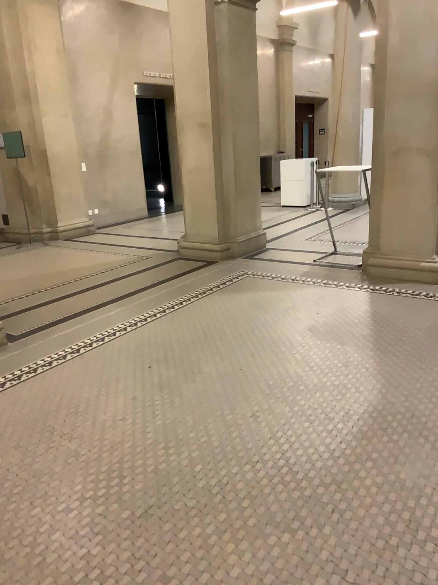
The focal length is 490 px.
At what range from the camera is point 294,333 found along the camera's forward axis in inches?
150

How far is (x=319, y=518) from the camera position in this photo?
6.47 ft

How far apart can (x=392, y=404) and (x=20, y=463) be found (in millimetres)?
2014

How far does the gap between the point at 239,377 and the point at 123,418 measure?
31.8 inches

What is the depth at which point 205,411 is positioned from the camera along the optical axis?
2.80 meters

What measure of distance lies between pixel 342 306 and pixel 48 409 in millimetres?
2622

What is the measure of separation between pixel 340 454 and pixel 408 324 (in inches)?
73.0

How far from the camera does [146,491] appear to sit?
219 centimetres

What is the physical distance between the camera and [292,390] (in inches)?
117

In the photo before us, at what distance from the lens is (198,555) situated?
1838mm

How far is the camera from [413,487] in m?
2.12

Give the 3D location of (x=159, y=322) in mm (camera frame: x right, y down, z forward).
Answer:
(-507, 314, 4238)

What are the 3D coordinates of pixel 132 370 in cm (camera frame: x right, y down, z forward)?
(-59, 58, 338)

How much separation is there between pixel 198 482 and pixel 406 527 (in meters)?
0.89

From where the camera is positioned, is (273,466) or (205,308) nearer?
(273,466)

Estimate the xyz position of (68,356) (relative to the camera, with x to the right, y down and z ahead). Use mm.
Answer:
(-1121, 527, 3652)

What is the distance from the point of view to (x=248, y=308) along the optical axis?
442 cm

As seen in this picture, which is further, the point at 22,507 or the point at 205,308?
the point at 205,308

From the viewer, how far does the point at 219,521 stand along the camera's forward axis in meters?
1.99

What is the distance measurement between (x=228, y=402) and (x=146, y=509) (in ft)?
3.03
